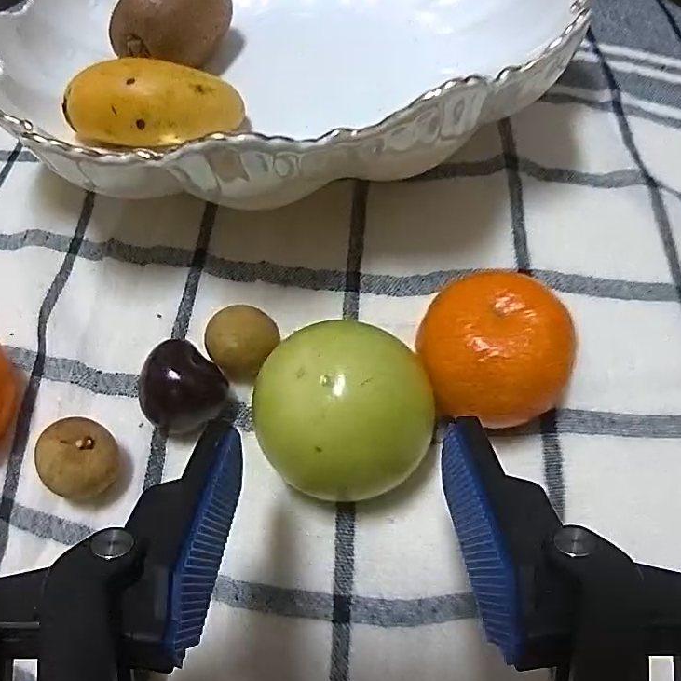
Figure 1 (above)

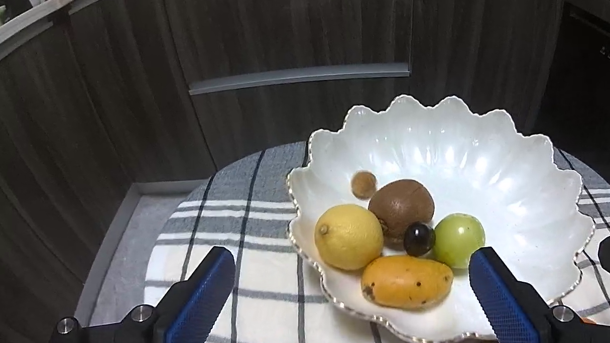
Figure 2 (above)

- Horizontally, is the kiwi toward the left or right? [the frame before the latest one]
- left
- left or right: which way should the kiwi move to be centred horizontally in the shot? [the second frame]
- left
